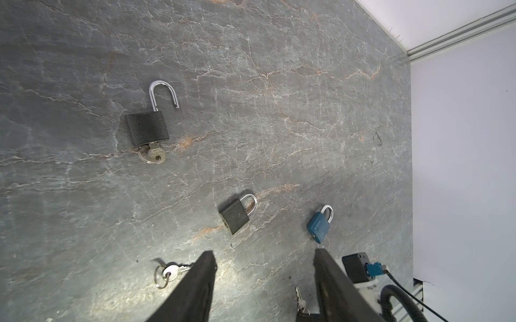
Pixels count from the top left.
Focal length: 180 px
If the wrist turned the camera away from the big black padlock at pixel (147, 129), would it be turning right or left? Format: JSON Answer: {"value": "right"}
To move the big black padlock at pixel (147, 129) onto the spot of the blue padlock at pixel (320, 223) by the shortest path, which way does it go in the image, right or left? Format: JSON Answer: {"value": "right"}
